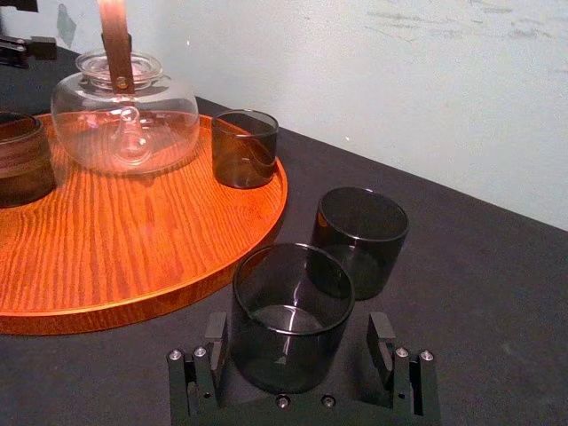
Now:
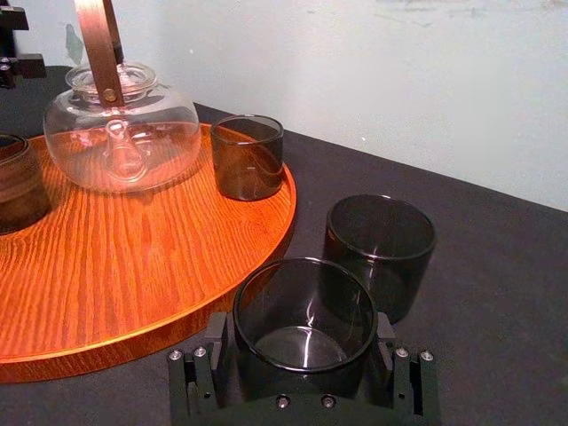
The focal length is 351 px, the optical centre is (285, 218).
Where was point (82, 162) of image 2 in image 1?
[86, 143]
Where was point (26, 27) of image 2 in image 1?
[35, 9]
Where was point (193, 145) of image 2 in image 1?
[192, 135]
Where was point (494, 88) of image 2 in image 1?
[465, 101]
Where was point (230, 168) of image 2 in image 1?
[227, 157]
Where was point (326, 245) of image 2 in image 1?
[315, 229]
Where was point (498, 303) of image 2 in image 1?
[457, 285]
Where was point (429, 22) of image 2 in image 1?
[412, 38]
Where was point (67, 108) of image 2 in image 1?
[77, 91]
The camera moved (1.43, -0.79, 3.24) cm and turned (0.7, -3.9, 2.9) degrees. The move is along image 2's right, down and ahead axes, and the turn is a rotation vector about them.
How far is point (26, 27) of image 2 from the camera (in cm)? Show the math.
Match in image 1: (35, 9)
Lens distortion: small
Without the rotation = (35, 9) rotated by (-0.7, 3.9, -2.9) degrees = (61, 36)
Disparity in x = 61 - 26 = 35 px
Pixels from centre = 61 - 285 = -224 px
Depth = (focal length · move right - pixels from centre · move ahead) / disparity = (351 · 1.43 - (-224) · 3.24) / 35 = (501.93 - (-725.76)) / 35 = 1227.69 / 35 = 35.1 cm
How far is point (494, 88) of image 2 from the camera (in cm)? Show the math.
Match in image 1: (465, 101)
Lens distortion: small
Without the rotation = (465, 101) rotated by (-0.7, 3.9, -2.9) degrees = (489, 92)
Disparity in x = 489 - 494 = -5 px, too small to triangulate
Depth ≈ 32.6 cm
